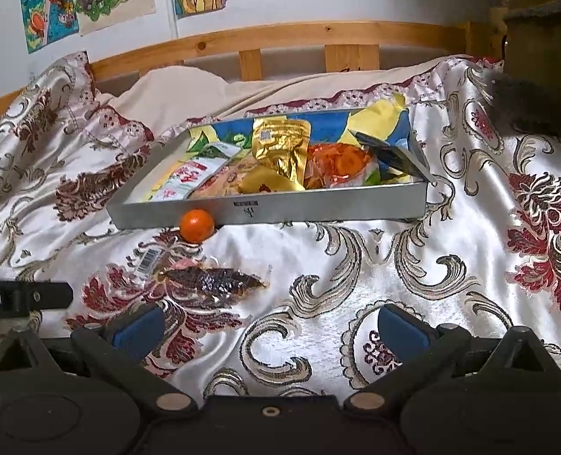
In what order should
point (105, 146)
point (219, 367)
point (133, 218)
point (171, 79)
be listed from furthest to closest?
point (171, 79)
point (105, 146)
point (133, 218)
point (219, 367)

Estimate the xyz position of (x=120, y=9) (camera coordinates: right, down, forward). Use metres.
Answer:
(-0.416, -0.575, 0.653)

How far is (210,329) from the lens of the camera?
0.228 metres

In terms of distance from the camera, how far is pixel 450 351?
0.073 metres

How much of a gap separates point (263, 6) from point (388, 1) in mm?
290

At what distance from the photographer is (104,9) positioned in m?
0.651

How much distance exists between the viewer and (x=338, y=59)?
63.8 cm

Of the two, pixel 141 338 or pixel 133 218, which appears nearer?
pixel 141 338

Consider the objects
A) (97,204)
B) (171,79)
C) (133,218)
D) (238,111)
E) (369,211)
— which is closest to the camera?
(369,211)

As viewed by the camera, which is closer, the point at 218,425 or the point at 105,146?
the point at 218,425

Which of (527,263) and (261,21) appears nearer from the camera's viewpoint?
(527,263)

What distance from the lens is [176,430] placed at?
4.7cm

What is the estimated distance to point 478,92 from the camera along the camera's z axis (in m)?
0.350

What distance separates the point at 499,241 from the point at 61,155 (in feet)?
2.167

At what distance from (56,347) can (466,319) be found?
23.1 centimetres

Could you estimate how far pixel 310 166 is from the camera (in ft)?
1.056

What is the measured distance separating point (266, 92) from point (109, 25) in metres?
0.522

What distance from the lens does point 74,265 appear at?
292 mm

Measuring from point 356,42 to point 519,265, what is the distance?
0.583 metres

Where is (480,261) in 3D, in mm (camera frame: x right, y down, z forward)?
(165, 28, 236)

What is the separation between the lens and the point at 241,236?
1.002 feet

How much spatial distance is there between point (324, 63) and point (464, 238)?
1.784 feet

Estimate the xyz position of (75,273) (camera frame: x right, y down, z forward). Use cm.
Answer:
(-20.5, 4.7, 28.3)
